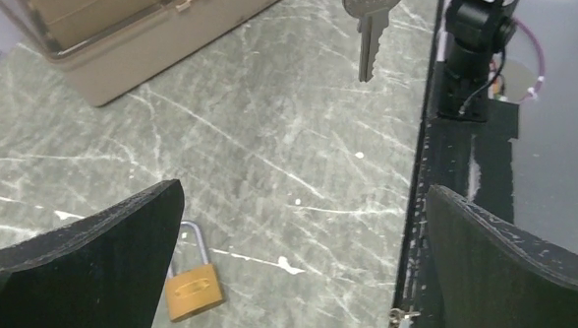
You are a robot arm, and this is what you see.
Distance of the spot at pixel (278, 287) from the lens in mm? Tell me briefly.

480 mm, roughly.

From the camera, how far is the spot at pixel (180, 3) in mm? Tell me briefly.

Looks like 629 mm.

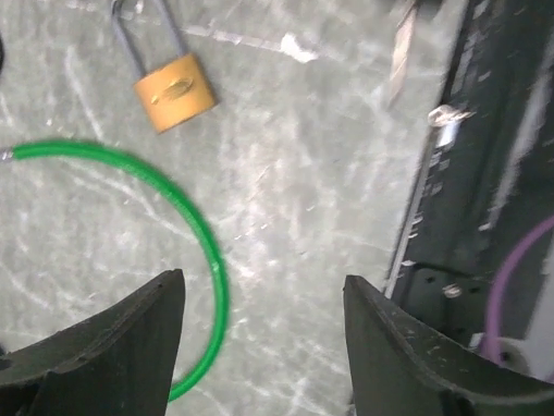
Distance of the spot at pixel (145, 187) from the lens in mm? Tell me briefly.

423 mm, roughly.

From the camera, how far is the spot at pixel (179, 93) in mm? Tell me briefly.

Looks like 385 mm.

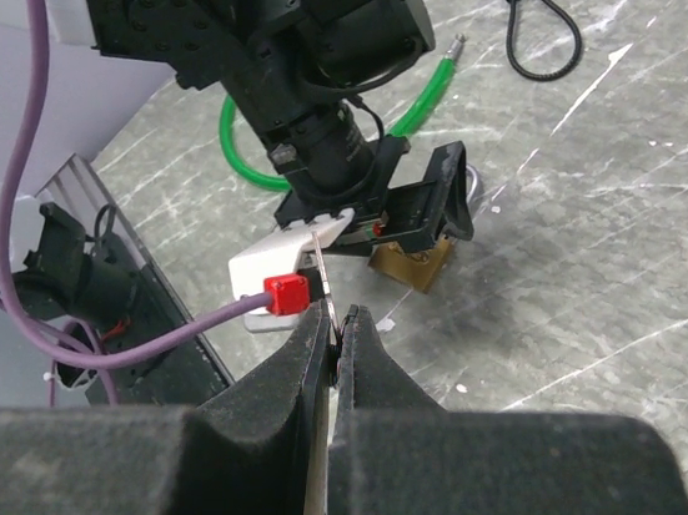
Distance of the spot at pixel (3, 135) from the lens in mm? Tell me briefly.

697 mm, roughly.

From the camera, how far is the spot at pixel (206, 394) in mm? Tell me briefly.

Looks like 487 mm.

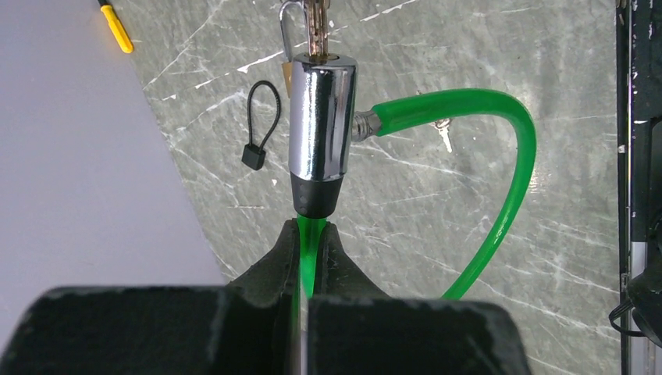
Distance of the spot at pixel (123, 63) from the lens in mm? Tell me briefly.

632 mm, roughly.

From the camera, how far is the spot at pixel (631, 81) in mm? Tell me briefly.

Looks like 273 mm.

